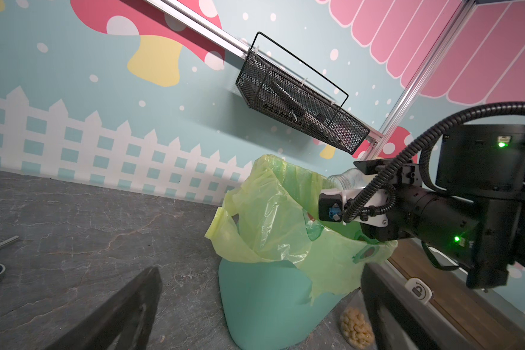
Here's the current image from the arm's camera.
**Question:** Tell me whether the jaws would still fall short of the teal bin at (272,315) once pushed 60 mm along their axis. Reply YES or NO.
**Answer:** YES

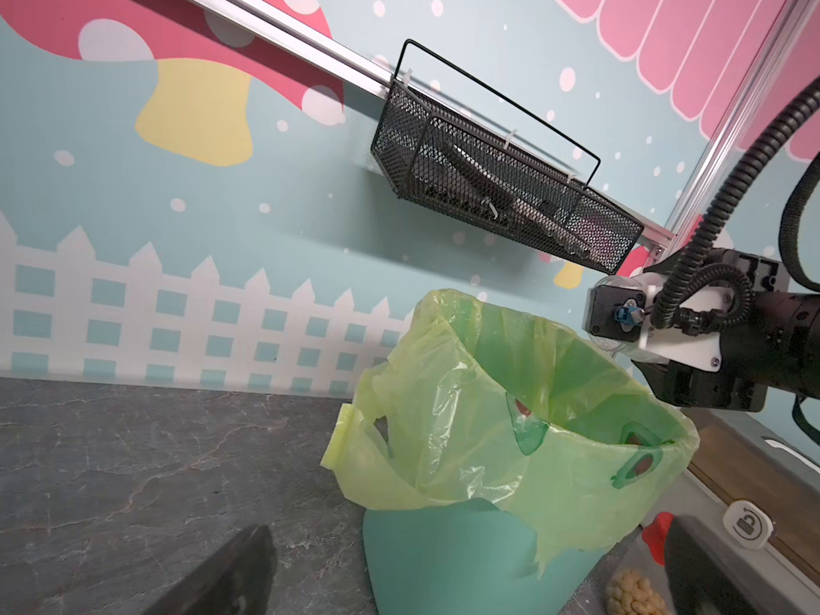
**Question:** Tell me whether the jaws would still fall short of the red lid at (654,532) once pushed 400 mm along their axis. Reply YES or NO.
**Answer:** NO

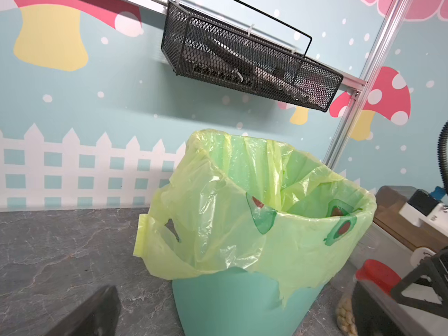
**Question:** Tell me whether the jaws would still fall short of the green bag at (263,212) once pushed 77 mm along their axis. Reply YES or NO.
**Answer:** YES

